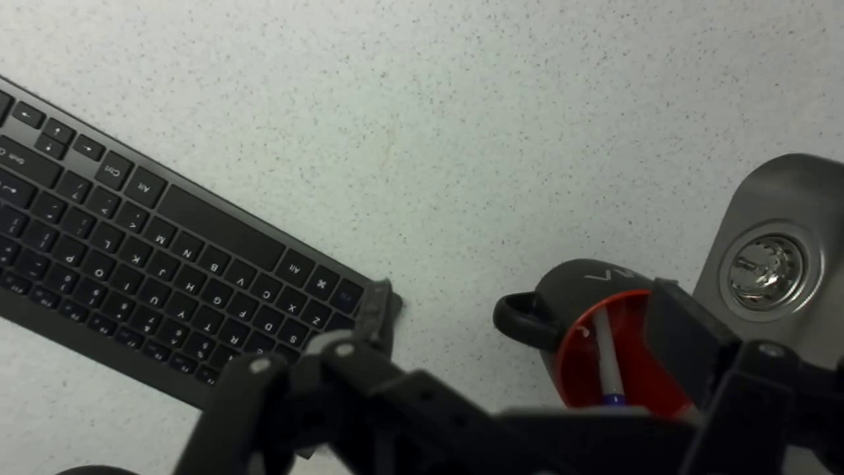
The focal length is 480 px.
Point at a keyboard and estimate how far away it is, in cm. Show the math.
Pixel: (150, 276)
Endpoints: (91, 357), (188, 180)
Size in pixels = sqrt((188 - 91)**2 + (357 - 180)**2) = 202 px
Real size ~ 13.8 cm
Distance from the camera = focal length * real size / size in pixels = 480 * 13.8 / 202 = 32.8 cm
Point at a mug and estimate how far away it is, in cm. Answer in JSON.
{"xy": [543, 317], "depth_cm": 29.1}
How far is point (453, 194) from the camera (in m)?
0.33
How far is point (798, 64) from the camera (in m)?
0.32
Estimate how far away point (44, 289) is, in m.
0.31
